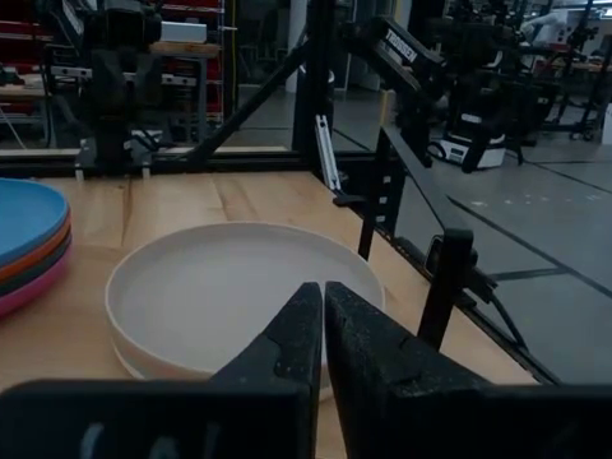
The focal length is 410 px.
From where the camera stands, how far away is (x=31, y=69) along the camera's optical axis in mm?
2721

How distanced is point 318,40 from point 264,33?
13.176ft

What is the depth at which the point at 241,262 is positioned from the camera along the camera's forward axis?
0.372 metres

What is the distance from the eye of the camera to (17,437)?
0.111 ft

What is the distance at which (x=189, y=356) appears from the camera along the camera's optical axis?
0.896ft

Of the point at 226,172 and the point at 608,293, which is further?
the point at 608,293

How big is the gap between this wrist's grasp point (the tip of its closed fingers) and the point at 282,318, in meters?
0.030

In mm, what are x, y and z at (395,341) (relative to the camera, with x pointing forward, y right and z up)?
(72, 15, -19)

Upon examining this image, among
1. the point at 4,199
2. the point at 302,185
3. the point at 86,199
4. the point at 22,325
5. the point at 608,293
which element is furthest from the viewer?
the point at 608,293

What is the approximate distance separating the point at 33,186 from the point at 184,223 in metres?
0.207

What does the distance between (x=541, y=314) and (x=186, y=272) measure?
5.760 feet

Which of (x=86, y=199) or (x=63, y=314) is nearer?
(x=63, y=314)

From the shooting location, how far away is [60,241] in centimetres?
31.6

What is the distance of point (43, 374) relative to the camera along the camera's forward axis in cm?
24.6

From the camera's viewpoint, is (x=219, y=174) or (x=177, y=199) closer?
(x=177, y=199)

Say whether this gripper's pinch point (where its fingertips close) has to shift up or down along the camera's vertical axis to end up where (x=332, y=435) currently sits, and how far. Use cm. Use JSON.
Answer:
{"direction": "down", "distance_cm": 11.3}

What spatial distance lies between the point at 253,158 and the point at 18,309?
1.729ft

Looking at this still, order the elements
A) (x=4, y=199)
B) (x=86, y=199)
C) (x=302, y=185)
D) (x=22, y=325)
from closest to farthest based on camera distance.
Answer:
1. (x=22, y=325)
2. (x=4, y=199)
3. (x=86, y=199)
4. (x=302, y=185)

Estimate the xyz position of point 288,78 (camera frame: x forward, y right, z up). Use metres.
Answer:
(0.722, -0.031, 0.264)

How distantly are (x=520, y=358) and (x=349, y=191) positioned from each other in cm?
48.3

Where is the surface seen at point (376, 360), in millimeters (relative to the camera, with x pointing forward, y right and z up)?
(65, 11, -21)

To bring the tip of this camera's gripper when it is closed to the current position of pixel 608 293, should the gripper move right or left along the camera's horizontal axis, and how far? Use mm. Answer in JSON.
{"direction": "right", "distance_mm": 1371}

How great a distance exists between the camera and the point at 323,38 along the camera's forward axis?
2.270 feet

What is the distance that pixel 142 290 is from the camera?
314 mm

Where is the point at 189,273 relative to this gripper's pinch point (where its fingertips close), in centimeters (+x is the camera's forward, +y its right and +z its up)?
(24.1, -10.6, -1.8)

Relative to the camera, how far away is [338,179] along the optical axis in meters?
0.756

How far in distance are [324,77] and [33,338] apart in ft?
1.988
